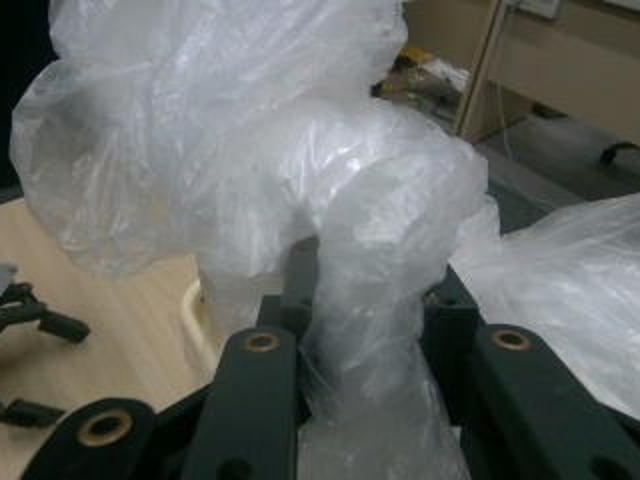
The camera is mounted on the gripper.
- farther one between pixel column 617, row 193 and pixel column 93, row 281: pixel column 617, row 193
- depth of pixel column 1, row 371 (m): 0.4
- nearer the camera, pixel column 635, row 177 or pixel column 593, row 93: pixel column 593, row 93
